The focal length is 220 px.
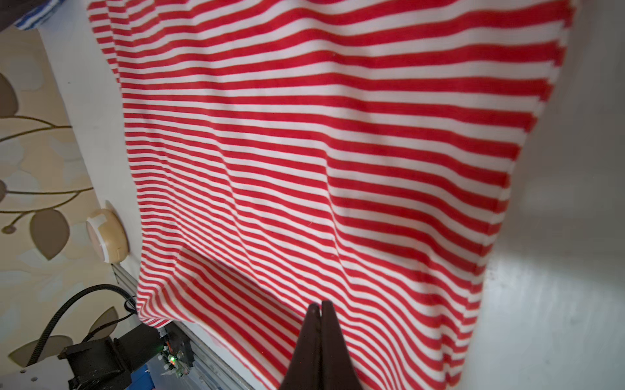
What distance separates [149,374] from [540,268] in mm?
1087

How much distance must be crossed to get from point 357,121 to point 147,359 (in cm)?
55.3

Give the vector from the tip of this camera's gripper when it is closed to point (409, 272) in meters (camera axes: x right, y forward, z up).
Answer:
(0.048, 0.020, 0.010)

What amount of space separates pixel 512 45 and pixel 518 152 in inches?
1.37

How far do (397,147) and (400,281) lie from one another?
0.221 feet

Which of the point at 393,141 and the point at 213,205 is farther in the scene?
the point at 213,205

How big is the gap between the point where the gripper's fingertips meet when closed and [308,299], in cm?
8.3

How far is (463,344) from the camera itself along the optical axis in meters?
0.112

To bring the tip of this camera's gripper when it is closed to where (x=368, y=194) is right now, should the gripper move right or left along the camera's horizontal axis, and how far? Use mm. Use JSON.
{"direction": "right", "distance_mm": 27}

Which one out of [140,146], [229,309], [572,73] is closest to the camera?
[572,73]

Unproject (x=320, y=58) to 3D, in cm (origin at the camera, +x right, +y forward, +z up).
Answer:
(0.0, 10.9, 6.2)

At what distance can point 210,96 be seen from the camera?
16.8 cm

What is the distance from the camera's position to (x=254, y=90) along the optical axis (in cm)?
14.3

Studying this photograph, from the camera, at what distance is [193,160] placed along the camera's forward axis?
0.210 metres

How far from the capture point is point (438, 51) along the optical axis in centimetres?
8.4

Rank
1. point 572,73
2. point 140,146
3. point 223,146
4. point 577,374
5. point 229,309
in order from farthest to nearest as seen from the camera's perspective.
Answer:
point 140,146, point 229,309, point 223,146, point 577,374, point 572,73

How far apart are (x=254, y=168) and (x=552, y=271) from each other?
168 mm

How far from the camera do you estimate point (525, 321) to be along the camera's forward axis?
98mm

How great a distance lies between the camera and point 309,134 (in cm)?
12.9

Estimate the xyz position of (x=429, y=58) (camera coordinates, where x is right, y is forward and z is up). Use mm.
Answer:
(44, 87, 49)

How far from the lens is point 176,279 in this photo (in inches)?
10.11

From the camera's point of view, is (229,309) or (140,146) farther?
(140,146)

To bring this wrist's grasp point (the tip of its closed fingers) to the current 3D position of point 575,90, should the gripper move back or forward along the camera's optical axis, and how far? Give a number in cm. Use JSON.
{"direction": "back", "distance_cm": 2.2}

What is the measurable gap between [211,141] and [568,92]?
8.23 inches

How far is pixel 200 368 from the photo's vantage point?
1.258ft

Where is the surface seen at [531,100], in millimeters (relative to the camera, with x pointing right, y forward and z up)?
(74, 76, 29)

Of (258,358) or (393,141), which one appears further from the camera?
(258,358)
